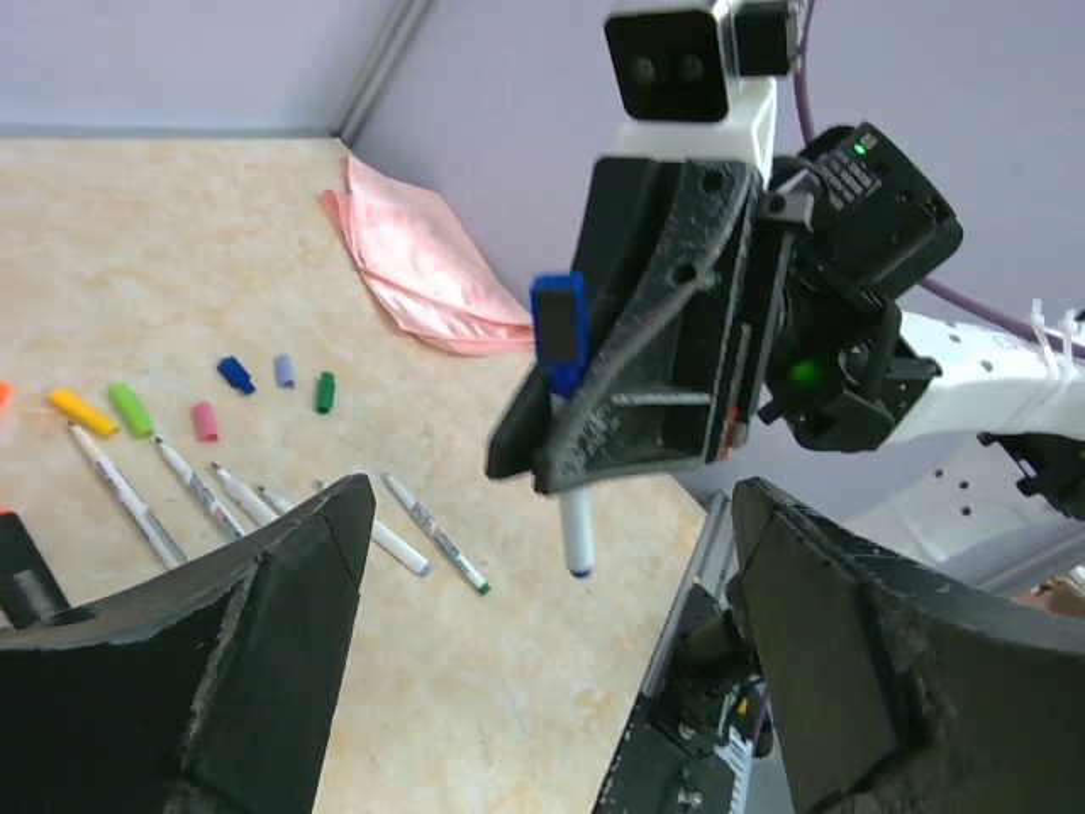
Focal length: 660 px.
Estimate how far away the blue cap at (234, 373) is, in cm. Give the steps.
Real size ≈ 3.3 cm
Edge pixels: (223, 360), (251, 392)
Apparent size = √((251 - 223)² + (392 - 360)²) = 43 px
Depth = focal length · real size / apparent size = 660 · 3.3 / 43 = 50.7 cm
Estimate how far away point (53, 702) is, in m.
0.06
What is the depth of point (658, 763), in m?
0.54
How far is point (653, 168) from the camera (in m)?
0.22
